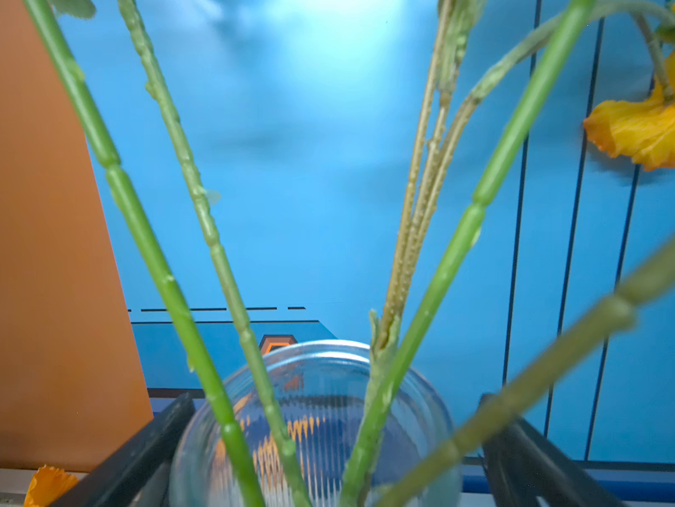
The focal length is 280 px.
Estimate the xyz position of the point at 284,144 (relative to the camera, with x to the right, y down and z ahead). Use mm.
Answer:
(-38, -74, 205)

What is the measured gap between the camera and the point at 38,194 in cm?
23.1

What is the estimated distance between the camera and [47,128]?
21.5cm

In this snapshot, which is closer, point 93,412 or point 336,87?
point 336,87

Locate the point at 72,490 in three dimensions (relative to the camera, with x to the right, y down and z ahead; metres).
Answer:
(-0.057, 0.048, 0.062)

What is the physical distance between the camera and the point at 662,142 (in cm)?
16.5

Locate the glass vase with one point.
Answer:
(317, 351)

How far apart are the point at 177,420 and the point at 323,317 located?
15.7 centimetres

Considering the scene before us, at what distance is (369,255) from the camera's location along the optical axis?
222mm

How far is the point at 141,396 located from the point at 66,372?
76 millimetres

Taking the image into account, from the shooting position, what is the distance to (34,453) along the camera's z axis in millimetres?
311

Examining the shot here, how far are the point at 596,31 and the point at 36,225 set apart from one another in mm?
435

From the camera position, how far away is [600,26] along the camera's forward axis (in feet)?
0.564

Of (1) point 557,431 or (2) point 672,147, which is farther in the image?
(1) point 557,431

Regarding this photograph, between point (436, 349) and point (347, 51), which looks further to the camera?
point (436, 349)

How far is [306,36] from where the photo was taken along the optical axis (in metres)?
0.185

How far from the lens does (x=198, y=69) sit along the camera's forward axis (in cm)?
19.5

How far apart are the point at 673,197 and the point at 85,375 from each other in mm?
501
